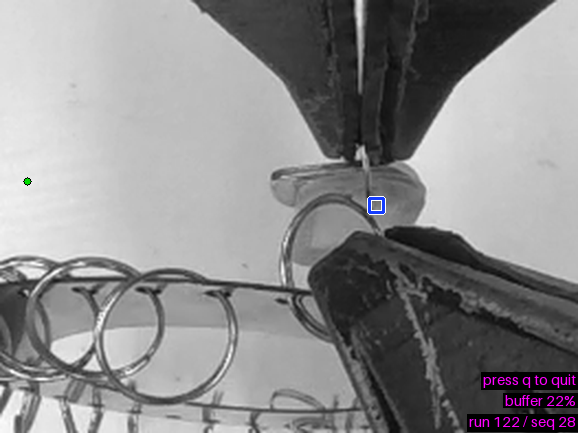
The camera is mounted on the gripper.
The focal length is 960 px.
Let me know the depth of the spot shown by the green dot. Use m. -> About 0.37 metres
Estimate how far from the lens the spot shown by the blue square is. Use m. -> About 0.16 metres
